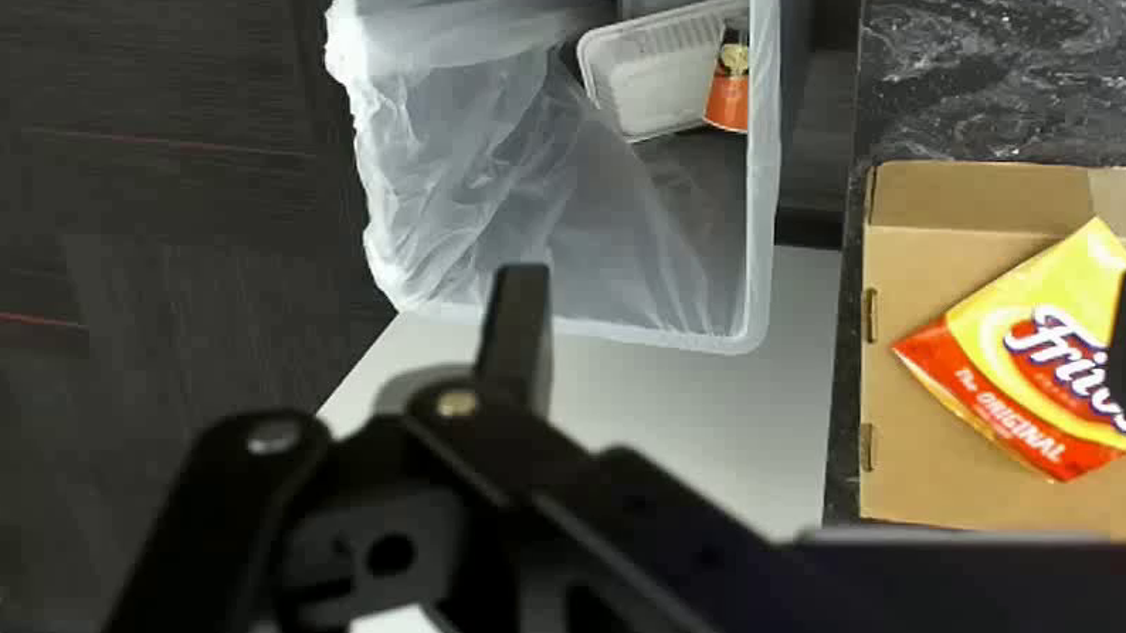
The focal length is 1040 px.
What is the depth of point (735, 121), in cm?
114.7
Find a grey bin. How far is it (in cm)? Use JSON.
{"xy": [504, 176], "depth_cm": 106.6}
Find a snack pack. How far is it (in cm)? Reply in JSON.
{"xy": [1009, 358], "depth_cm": 57.0}
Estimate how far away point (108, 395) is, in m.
2.430
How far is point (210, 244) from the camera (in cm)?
210.4
